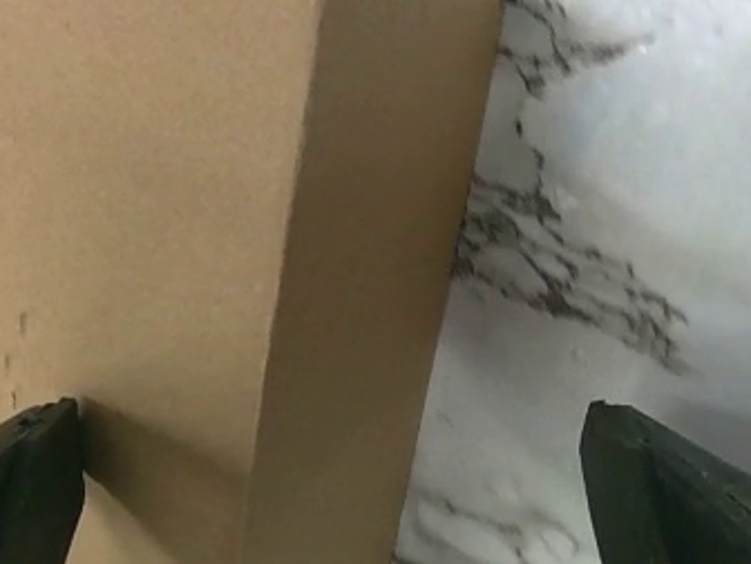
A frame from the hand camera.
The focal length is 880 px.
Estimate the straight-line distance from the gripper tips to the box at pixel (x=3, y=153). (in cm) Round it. 7
